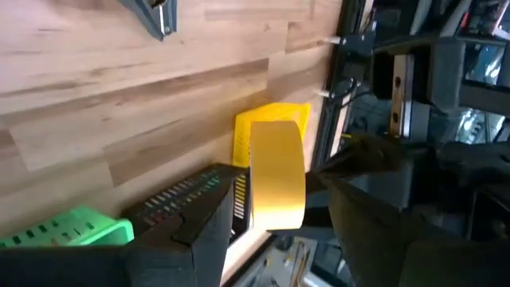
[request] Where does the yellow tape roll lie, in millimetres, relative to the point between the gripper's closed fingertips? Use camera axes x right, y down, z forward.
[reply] (-2, -12, 14)
